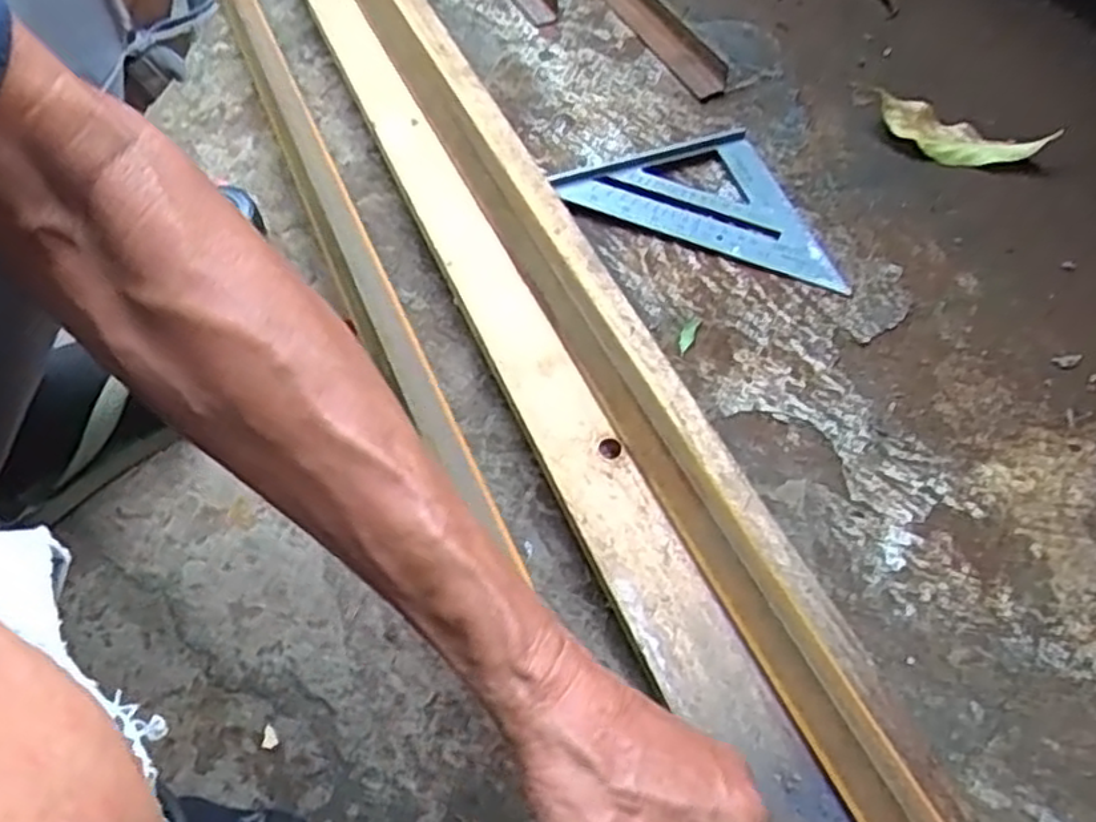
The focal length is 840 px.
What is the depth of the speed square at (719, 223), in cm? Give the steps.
Opposite edges: (548, 181), (845, 280)
Physical size ≈ 24.8 cm
Size in pixels = √((845 − 548)² + (280 − 181)²) = 313 px
Depth = focal length × physical size / size in pixels = 840 × 24.8 / 313 = 66.6 cm
